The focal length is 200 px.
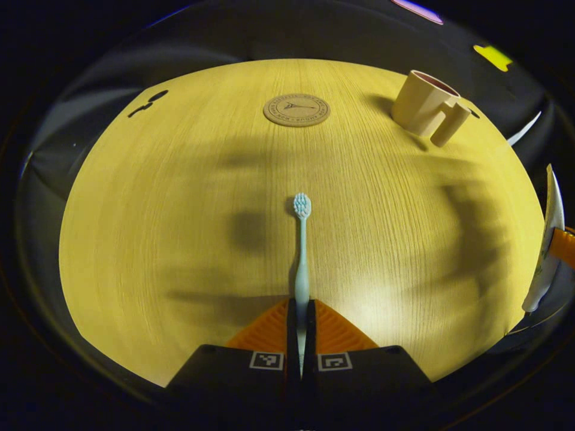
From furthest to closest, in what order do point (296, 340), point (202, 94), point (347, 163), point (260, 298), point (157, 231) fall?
point (202, 94), point (347, 163), point (157, 231), point (260, 298), point (296, 340)

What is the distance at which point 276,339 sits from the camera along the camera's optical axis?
0.082 meters

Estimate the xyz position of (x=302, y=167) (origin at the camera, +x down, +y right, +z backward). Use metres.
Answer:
(-0.056, 0.015, -0.189)

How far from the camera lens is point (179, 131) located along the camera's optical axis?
0.218 metres

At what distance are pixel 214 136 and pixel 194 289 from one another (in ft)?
0.646

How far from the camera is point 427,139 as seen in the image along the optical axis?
0.217 m

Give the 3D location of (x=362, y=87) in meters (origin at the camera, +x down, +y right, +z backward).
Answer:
(-0.289, 0.139, -0.277)

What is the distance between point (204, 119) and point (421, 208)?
308mm

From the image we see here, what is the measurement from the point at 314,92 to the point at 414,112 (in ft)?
0.537

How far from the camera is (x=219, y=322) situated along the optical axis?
0.427ft

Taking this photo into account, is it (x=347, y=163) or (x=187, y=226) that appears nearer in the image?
(x=187, y=226)

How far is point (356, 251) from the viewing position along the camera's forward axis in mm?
153

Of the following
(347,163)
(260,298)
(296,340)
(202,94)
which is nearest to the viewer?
(296,340)

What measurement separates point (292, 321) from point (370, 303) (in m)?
0.073

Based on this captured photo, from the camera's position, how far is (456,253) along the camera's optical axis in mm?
146

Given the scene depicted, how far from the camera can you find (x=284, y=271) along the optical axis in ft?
0.488

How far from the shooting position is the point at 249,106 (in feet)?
0.776

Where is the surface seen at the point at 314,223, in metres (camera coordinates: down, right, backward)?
(0.008, 0.023, -0.165)

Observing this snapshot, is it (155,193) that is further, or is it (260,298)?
(155,193)

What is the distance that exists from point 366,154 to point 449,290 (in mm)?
197

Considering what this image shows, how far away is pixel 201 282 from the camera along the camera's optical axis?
14.4cm

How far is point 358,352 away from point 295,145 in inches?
8.44

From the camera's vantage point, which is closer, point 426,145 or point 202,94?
point 426,145
